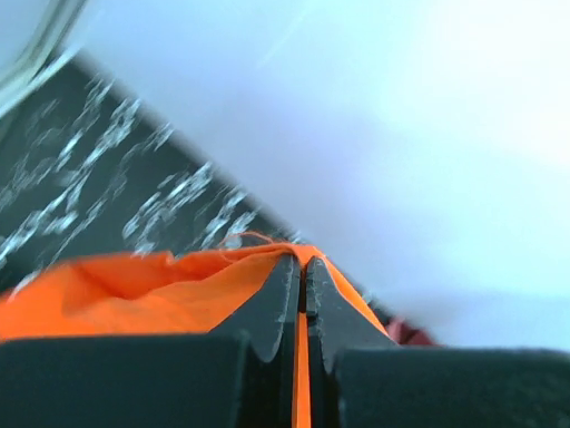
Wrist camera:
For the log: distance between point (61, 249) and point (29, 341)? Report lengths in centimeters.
approx 61.4 cm
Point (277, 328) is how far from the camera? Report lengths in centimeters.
Roughly 8.3 cm.
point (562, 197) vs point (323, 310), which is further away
I think point (562, 197).
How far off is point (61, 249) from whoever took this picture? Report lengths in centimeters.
58.4 cm, roughly.
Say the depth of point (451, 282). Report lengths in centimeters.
About 87.6 cm from the camera.
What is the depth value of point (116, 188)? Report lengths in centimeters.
I'd estimate 66.6 cm.
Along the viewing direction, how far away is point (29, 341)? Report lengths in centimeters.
Roughly 3.5 cm from the viewpoint.
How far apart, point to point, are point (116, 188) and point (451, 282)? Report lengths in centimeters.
I'd say 65.7 cm.
